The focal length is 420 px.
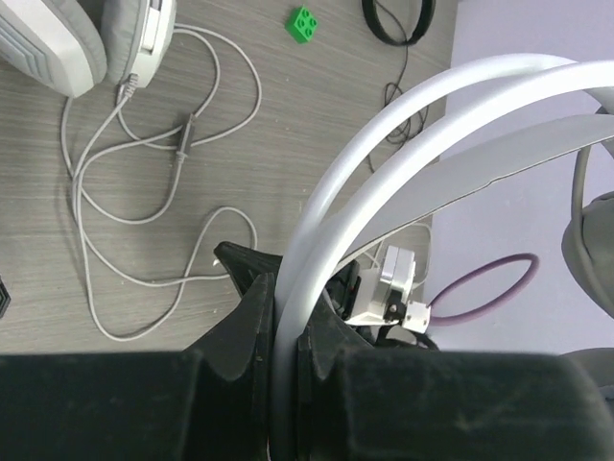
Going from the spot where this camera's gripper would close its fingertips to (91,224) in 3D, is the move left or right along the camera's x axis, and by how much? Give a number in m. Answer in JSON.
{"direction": "left", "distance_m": 0.207}

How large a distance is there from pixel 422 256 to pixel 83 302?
2.165 feet

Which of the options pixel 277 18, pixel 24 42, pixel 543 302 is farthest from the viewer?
pixel 543 302

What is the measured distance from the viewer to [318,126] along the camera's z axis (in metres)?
0.608

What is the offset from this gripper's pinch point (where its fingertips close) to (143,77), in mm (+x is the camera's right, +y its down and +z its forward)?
(-136, -154, 211)

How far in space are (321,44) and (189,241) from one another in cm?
33.8

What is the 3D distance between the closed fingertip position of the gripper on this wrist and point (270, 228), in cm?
42.4

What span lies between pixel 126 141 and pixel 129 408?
0.438 m

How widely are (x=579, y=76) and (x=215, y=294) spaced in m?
0.471

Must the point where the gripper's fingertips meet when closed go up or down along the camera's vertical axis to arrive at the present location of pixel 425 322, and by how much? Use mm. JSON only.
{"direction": "down", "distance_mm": 55}

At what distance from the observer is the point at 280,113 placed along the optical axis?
1.827 ft

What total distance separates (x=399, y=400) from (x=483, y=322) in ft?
2.883

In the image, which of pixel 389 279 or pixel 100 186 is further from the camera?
pixel 100 186

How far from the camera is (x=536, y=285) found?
2.485ft

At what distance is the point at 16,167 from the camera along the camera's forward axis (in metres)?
0.355

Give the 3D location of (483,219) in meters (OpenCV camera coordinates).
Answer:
(0.344, -0.022, 0.825)

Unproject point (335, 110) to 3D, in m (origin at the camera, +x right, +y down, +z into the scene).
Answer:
(0.042, -0.180, 0.629)

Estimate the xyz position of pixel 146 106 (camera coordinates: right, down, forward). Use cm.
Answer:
(-16.9, -13.1, 42.9)

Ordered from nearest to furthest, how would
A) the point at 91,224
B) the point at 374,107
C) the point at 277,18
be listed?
the point at 91,224 < the point at 277,18 < the point at 374,107

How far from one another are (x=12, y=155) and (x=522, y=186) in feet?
2.555

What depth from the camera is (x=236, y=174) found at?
52.0 cm

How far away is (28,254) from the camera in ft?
1.211

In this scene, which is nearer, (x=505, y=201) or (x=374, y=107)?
(x=374, y=107)

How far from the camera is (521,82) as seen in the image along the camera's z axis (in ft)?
0.324

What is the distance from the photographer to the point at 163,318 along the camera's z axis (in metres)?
0.472

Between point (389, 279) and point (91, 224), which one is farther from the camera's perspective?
point (91, 224)

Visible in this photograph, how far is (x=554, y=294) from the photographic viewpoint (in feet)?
2.422
